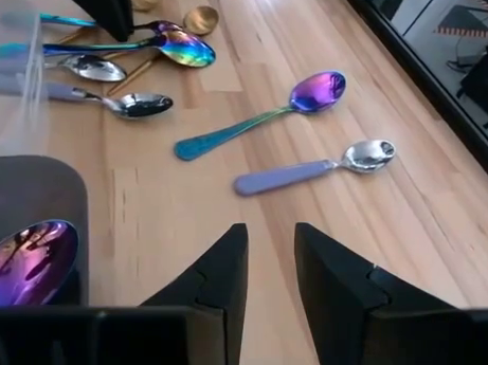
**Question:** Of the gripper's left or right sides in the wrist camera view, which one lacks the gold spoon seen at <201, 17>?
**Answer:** right

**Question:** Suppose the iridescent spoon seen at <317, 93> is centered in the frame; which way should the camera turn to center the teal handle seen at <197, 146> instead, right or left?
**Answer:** left

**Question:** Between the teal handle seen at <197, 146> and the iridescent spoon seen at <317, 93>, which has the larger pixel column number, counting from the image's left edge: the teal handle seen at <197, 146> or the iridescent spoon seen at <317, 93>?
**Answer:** the iridescent spoon

